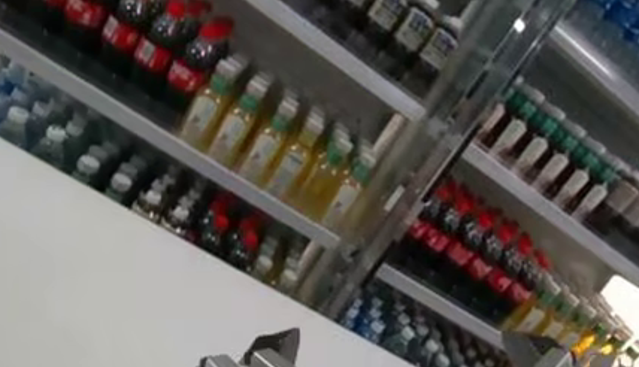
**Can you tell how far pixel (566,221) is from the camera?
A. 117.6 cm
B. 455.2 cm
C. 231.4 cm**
A.

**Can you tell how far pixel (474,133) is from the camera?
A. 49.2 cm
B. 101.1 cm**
B.

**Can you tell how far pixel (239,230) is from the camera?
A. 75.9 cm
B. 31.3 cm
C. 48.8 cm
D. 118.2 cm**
D.

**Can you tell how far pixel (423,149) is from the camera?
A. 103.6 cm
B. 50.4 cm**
A.

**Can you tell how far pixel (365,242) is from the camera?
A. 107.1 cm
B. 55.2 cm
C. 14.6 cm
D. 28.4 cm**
A.

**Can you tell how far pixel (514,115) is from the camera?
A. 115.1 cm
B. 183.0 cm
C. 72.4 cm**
A.

